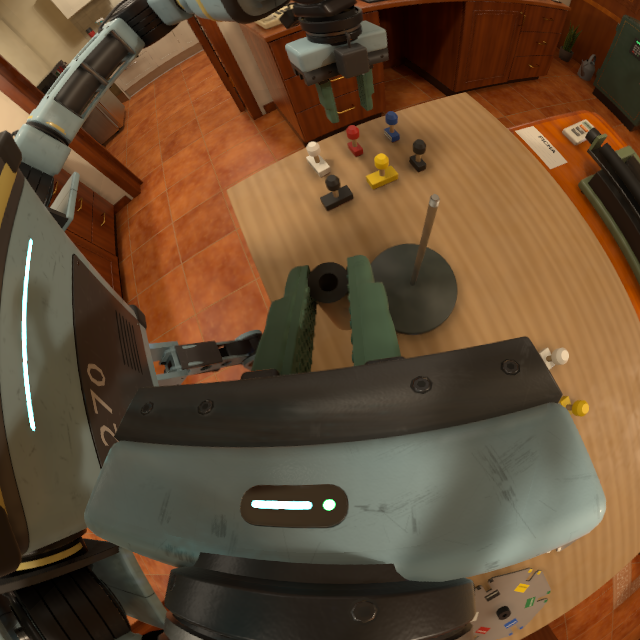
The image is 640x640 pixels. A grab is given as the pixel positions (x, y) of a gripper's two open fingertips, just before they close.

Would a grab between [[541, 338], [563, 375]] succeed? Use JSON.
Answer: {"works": true}

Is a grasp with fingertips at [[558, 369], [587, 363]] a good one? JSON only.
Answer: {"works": false, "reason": "finger_hits_object"}

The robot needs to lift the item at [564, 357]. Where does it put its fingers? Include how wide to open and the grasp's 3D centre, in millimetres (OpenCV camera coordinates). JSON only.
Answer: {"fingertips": [[550, 342], [554, 373]], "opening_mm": 44, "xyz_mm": [329, 54, 327]}

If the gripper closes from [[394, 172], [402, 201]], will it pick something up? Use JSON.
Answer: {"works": false, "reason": "finger_hits_object"}

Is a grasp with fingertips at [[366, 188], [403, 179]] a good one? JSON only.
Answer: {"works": false, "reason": "misses"}

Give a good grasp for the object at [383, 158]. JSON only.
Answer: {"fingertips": [[368, 170], [394, 170]]}

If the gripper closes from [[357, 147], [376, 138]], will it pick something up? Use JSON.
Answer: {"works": false, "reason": "slips"}

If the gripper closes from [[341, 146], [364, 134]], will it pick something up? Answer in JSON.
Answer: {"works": true}

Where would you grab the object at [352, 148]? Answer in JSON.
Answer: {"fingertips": [[343, 144], [363, 136]]}

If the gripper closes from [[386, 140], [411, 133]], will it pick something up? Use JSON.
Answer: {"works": false, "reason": "misses"}

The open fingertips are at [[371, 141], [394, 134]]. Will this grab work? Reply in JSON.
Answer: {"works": false, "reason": "misses"}

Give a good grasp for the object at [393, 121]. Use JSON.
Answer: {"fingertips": [[381, 129], [400, 122]]}

